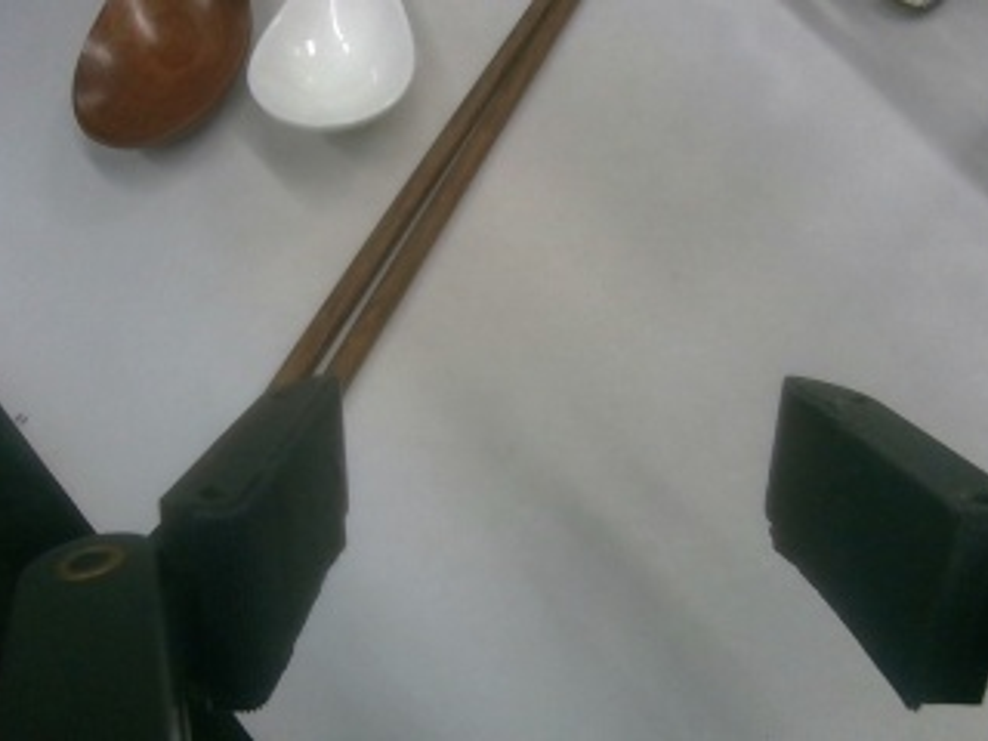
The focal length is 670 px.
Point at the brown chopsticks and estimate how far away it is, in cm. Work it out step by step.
Location: (421, 233)
Edges: (409, 183), (453, 212)
Size in the image = √((453 - 409)² + (212 - 183)²) = 53 px
Real size ≈ 1.4 cm
Distance from the camera = focal length × real size / size in the image = 670 × 1.4 / 53 = 17.7 cm
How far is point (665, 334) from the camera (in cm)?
17.8
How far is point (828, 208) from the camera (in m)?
0.187
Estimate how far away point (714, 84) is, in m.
0.194
